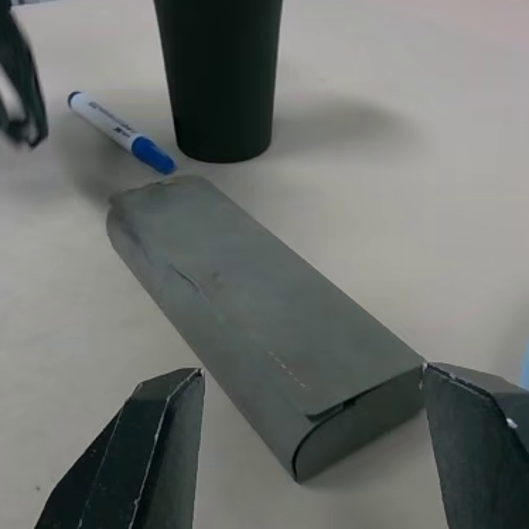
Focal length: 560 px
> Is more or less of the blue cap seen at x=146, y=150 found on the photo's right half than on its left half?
Less
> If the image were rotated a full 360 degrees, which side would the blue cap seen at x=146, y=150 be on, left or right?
Left
